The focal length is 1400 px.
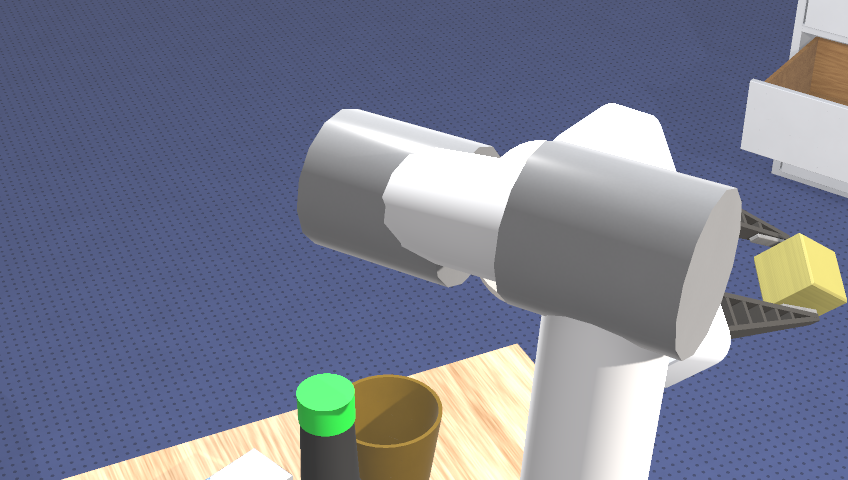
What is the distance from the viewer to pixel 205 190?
2853 mm

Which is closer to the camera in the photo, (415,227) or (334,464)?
(415,227)

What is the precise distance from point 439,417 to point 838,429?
1382 millimetres

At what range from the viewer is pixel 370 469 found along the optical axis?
40.28 inches

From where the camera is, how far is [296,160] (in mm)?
2952

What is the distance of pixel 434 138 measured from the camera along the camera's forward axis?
20.14 inches

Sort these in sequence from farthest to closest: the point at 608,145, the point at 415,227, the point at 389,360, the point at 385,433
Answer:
the point at 389,360 → the point at 385,433 → the point at 608,145 → the point at 415,227

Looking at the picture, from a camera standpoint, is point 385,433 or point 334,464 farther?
point 385,433

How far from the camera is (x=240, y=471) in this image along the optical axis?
105.4 cm

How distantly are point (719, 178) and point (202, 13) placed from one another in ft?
4.707

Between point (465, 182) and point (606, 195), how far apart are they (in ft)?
0.230

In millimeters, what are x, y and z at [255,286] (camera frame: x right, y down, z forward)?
(-310, 86, 2571)

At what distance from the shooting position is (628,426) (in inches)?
17.26

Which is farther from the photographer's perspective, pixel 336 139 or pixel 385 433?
pixel 385 433

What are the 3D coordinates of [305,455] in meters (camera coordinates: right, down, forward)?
(-0.062, 0.113, 0.731)

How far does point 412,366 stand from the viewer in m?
2.375

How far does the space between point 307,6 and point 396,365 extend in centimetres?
149.6

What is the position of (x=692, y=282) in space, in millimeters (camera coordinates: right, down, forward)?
(78, 12, 405)

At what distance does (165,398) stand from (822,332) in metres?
1.138

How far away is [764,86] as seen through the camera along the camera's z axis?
2.533 m

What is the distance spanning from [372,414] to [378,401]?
0.47 inches

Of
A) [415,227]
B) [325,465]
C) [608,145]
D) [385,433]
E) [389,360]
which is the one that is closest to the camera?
[415,227]

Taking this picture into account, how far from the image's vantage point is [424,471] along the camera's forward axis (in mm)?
1043
